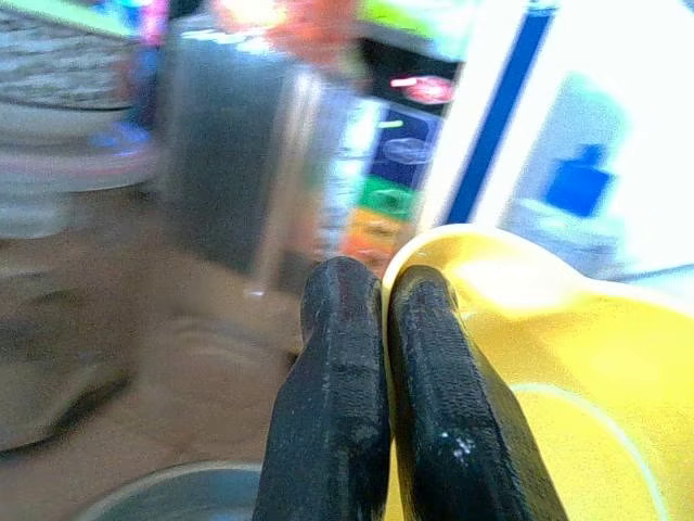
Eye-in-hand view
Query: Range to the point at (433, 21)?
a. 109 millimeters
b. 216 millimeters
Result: b.
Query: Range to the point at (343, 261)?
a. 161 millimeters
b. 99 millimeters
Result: b.
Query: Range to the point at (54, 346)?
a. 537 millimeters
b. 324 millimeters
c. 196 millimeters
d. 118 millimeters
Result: c.
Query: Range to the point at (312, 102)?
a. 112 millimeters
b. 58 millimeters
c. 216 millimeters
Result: c.
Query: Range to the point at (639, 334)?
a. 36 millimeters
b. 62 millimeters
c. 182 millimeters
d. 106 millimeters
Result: d.
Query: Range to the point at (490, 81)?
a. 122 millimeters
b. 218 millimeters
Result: b.
